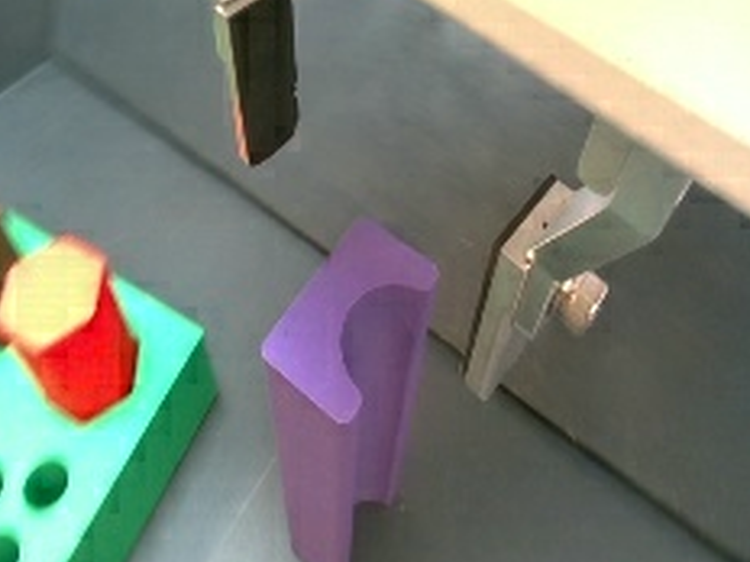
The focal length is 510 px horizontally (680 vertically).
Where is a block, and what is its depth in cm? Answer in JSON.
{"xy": [328, 447], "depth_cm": 16.6}
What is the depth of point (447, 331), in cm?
33.8
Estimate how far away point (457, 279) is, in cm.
33.2
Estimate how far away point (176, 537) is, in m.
0.29
